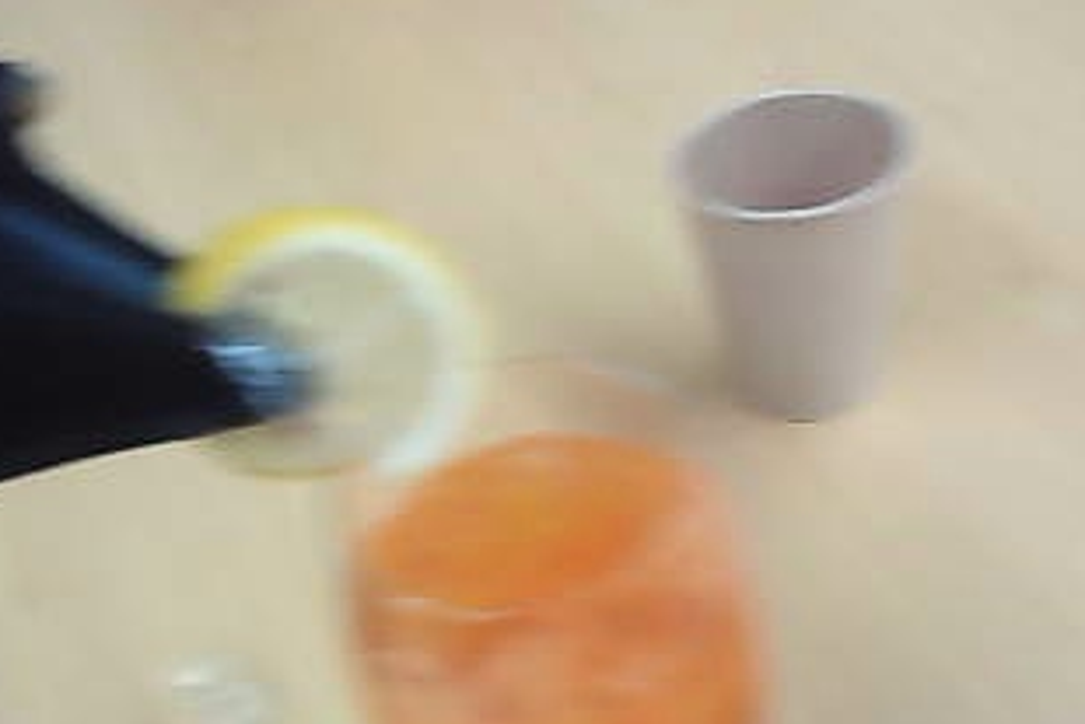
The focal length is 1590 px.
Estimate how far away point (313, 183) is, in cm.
73.6
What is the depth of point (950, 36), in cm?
71.5
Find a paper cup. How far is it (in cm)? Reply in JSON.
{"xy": [792, 173], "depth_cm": 54.6}
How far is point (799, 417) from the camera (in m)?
0.554
